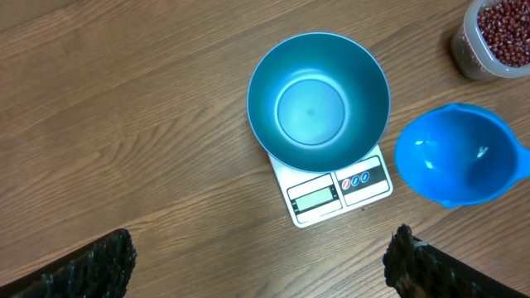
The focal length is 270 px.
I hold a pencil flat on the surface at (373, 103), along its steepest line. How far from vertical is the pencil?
approx. 20°
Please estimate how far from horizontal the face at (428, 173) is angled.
approx. 9°
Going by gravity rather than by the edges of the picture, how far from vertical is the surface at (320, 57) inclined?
approx. 19°
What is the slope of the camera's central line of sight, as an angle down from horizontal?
approx. 84°
